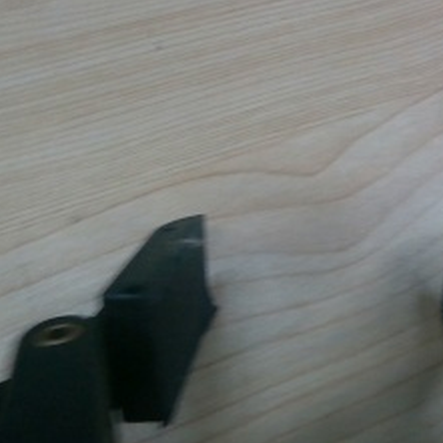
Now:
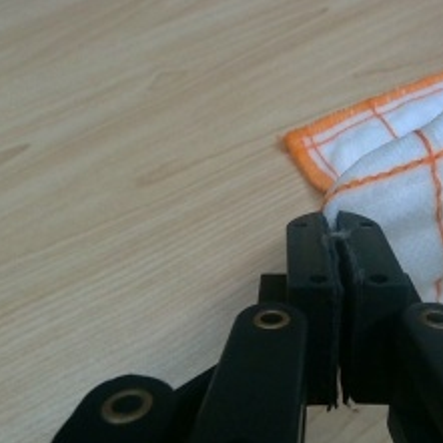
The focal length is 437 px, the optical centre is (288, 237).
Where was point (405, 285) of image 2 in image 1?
on the gripper
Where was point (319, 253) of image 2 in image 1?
on the gripper
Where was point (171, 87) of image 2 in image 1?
out of view
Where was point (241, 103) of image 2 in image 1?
out of view
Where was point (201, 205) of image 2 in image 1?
out of view
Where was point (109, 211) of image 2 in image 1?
out of view
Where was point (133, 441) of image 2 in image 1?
on the gripper
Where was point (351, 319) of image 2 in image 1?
on the gripper
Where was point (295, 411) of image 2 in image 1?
on the gripper
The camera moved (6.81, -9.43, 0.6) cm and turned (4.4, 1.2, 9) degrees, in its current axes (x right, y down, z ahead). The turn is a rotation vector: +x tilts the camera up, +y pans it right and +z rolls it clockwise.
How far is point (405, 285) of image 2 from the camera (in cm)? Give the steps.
Match in image 1: it moves with the camera, so can't triangulate
Estimated depth ≈ 7.6 cm
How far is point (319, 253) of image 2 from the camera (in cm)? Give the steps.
Match in image 1: it moves with the camera, so can't triangulate
Estimated depth ≈ 8.9 cm
